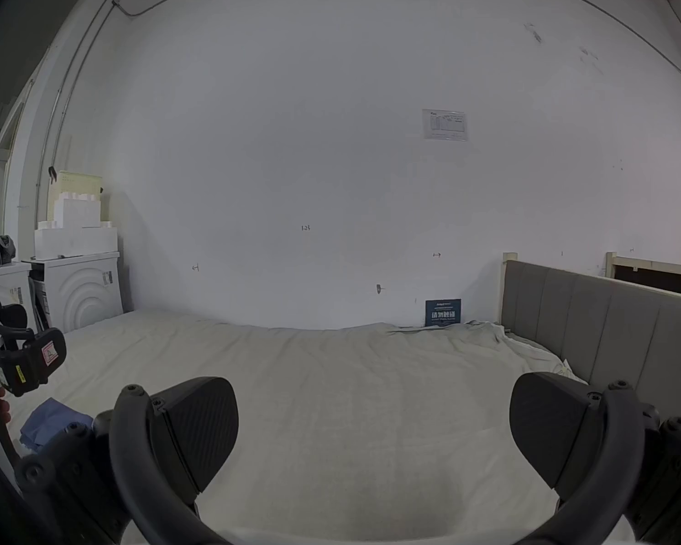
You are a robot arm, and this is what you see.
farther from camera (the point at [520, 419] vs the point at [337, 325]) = The point at [337, 325].
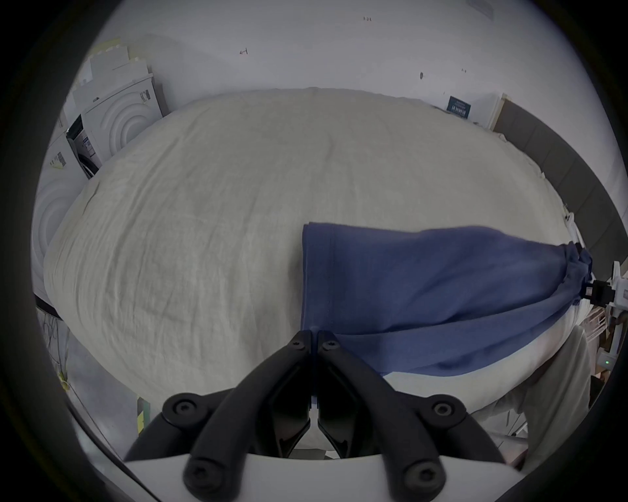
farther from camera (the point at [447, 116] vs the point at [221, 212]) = The point at [447, 116].
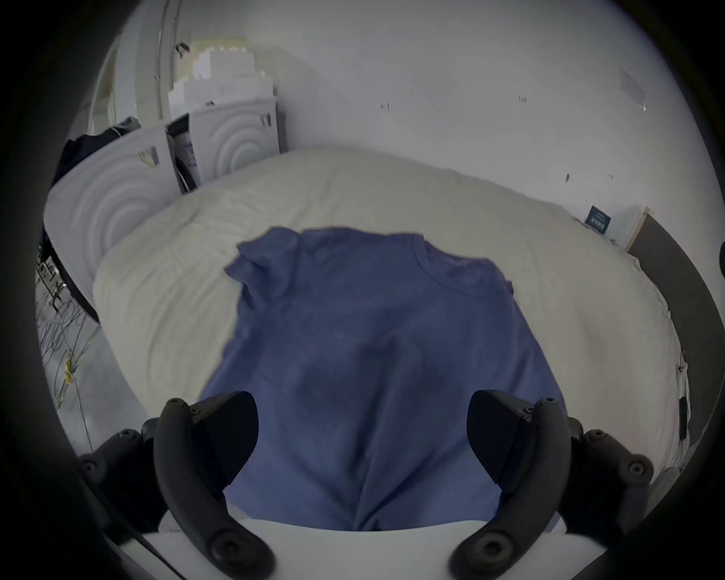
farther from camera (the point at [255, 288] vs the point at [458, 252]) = The point at [458, 252].
